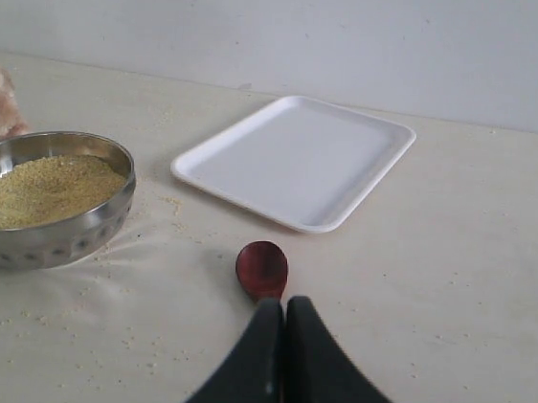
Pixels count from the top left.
The tray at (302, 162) is located 42.2 centimetres from the end effector's fingertips.
The metal bowl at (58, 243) lies roughly 26.2 centimetres from the fingertips.
The gap from the gripper tips to the spoon is around 25.7 centimetres.
